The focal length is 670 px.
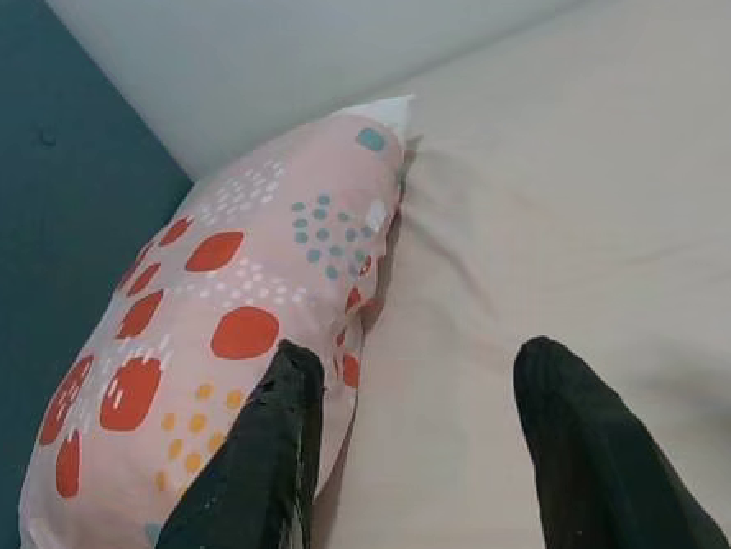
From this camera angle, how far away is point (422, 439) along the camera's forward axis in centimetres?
57.3

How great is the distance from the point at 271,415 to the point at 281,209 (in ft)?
2.007

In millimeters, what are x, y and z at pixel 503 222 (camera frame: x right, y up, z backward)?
(146, 54, -724)

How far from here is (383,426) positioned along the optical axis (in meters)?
0.605

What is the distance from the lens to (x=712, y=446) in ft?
1.463

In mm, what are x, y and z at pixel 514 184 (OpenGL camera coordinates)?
(166, 99, -761)

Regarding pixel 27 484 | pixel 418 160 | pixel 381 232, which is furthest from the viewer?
pixel 418 160

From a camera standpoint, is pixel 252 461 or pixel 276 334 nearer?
pixel 252 461

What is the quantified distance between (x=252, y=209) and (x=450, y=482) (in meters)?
0.340

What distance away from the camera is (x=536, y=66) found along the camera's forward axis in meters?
0.931

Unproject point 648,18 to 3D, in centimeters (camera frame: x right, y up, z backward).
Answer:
(35.9, 32.5, -88.1)

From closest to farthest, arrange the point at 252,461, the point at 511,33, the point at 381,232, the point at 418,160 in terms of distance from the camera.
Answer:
the point at 252,461, the point at 381,232, the point at 418,160, the point at 511,33

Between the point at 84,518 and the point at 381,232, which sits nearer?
the point at 84,518

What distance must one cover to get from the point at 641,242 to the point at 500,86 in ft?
1.334

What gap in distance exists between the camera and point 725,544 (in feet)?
0.219

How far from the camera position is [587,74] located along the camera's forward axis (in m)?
0.854

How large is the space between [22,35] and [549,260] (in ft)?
2.969

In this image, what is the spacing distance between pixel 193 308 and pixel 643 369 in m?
0.378

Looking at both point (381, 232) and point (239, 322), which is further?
point (381, 232)

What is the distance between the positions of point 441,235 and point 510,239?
0.088m

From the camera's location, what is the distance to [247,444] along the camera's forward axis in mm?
77

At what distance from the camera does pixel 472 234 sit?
736mm

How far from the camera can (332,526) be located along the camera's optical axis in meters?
0.556
